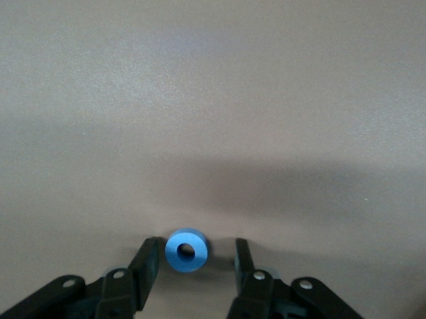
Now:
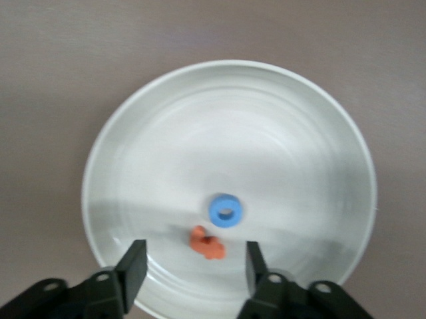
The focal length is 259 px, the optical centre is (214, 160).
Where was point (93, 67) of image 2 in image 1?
[411, 256]
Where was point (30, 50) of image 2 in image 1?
[340, 243]
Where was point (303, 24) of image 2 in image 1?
out of view
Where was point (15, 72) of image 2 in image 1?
[320, 266]
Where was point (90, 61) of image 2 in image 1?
[408, 249]
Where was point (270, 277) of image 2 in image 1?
on the gripper
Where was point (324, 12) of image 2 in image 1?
out of view
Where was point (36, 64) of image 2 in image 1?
[344, 257]
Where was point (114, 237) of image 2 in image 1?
out of view
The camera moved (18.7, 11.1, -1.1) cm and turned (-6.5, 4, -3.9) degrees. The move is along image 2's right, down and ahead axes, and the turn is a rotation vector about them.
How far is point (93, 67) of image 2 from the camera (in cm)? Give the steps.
In image 1: (411, 256)
Lens distortion: small
Without the rotation = (411, 256) rotated by (6.5, -4, 3.9) degrees = (372, 232)
Shift in x = 372 - 93 = 279 px
Pixels from centre = 372 - 214 = 158 px
Depth = (focal length * move right - pixels from centre * move ahead) / shift = (259 * 18.7 - 158 * (-1.1)) / 279 = (4843.3 - (-173.8)) / 279 = 5017.1 / 279 = 18.0 cm
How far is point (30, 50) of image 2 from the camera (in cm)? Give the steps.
In image 1: (340, 243)
Lens distortion: small
Without the rotation = (340, 243) rotated by (6.5, -4, 3.9) degrees = (310, 217)
Shift in x = 310 - 30 = 280 px
Pixels from centre = 310 - 214 = 96 px
Depth = (focal length * move right - pixels from centre * move ahead) / shift = (259 * 18.7 - 96 * (-1.1)) / 280 = (4843.3 - (-105.6)) / 280 = 4948.9 / 280 = 17.7 cm
